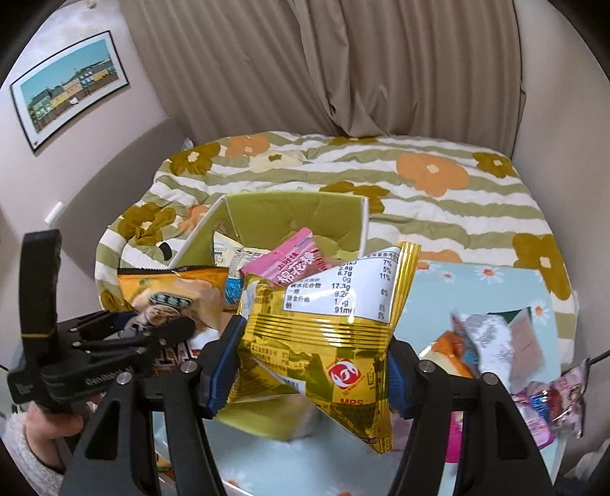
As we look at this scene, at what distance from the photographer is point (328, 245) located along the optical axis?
388mm

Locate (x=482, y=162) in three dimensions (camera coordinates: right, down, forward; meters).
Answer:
(0.788, -0.438, 0.761)

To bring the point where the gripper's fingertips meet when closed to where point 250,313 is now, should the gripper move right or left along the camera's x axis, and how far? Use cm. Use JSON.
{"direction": "left", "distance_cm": 2.8}

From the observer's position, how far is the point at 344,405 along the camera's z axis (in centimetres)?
8.5

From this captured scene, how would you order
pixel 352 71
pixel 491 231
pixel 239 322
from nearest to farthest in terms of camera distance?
pixel 239 322 → pixel 491 231 → pixel 352 71

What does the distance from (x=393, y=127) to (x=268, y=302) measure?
128.4 centimetres

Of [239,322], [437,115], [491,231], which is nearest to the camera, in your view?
[239,322]

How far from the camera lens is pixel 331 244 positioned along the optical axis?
387mm

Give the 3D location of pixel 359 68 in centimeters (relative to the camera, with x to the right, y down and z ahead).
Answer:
(26.0, -92.9, 82.9)

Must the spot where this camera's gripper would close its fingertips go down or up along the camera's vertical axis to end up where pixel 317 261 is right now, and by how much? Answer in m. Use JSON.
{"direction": "up", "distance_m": 0.035}

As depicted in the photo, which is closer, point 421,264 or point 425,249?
point 421,264

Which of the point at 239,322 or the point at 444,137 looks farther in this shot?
the point at 444,137

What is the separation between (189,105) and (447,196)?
1525 millimetres

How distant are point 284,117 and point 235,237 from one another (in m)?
1.131

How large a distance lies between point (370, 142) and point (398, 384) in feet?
3.612

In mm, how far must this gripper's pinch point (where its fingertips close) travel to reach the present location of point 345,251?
267

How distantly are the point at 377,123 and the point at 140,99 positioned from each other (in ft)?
4.827

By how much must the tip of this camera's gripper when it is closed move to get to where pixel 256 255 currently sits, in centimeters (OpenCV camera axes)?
(-7.2, -4.3, 20.0)

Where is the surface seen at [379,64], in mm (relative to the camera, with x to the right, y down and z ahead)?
(358, -946, 797)

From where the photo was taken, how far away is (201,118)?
1212 millimetres

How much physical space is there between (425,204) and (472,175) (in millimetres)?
297

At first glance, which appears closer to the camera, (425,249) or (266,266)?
(266,266)

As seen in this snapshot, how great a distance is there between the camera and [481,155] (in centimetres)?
79.3

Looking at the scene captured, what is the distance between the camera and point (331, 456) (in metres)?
0.211

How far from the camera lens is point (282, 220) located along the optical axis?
1.298 ft

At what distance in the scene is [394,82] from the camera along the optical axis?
84.2 centimetres

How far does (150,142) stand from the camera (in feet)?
3.446
